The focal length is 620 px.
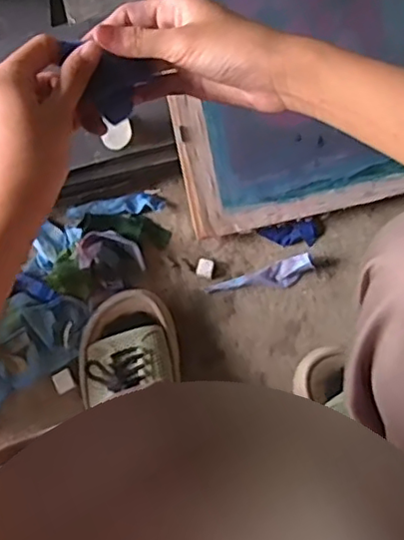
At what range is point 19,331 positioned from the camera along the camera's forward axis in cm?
70.1

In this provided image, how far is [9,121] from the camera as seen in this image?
0.996 ft

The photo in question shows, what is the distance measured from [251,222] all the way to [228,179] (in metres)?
0.059

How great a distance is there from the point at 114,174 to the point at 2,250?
44.1 cm

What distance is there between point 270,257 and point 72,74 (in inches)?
17.34

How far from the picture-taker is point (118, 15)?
1.161ft

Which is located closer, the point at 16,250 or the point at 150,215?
the point at 16,250

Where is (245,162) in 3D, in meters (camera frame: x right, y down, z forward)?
(0.049, -0.121, 0.678)

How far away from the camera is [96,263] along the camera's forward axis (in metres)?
0.715

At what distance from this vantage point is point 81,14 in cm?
82.3

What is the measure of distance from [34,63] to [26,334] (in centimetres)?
42.8

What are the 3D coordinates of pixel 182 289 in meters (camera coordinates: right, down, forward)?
(-0.023, 0.021, 0.724)

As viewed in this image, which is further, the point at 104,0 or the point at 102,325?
the point at 104,0

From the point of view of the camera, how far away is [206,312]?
0.718 metres

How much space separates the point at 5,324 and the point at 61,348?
0.068m

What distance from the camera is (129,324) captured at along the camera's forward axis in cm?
68.1

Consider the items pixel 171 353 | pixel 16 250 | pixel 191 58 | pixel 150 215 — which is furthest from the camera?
pixel 150 215

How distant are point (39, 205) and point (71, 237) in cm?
43.2

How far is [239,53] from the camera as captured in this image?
31.9cm

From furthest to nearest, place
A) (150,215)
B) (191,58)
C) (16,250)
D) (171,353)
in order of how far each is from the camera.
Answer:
1. (150,215)
2. (171,353)
3. (191,58)
4. (16,250)

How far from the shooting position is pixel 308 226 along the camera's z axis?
723 mm

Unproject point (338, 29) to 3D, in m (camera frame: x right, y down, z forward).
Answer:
(0.141, -0.246, 0.600)

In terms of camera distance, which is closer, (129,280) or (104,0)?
(129,280)
